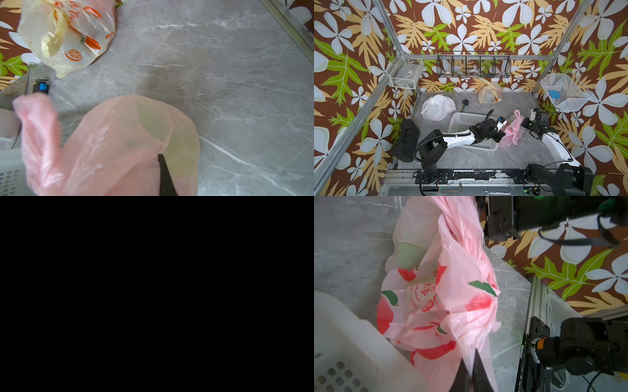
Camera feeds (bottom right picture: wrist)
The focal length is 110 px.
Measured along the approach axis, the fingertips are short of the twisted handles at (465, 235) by 71mm.
